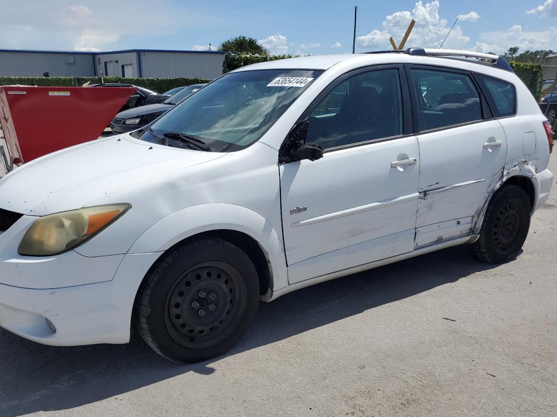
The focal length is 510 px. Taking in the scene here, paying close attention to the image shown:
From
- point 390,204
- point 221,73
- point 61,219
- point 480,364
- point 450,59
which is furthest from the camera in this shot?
point 221,73

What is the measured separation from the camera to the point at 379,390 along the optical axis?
287 centimetres

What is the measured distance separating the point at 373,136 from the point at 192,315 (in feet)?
5.92

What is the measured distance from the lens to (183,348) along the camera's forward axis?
2999 mm

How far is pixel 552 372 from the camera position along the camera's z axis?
309 cm

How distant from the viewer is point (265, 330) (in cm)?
356

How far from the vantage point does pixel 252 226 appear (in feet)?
10.1

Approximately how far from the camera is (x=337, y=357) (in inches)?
126

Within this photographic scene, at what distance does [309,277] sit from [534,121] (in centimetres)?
276

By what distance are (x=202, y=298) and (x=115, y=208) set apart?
732 millimetres

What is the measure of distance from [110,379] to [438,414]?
1821mm

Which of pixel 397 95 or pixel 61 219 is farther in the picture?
pixel 397 95

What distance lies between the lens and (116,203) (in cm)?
271

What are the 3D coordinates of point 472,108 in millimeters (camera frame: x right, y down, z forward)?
(1625, -842, 4386)

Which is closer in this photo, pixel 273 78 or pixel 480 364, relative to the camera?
pixel 480 364

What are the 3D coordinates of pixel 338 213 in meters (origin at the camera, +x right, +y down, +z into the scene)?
(0.40, 0.03, 3.45)

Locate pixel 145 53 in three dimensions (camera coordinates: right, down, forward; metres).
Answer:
(-10.32, -12.09, 39.80)

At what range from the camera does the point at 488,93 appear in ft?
14.8

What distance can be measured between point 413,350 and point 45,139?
219 inches

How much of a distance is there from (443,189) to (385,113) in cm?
76

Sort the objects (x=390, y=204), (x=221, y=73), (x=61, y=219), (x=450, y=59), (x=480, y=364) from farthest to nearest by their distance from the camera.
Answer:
(x=221, y=73) > (x=450, y=59) > (x=390, y=204) > (x=480, y=364) > (x=61, y=219)

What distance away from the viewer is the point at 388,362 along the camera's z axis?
315 cm

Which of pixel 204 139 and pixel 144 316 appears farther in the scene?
pixel 204 139
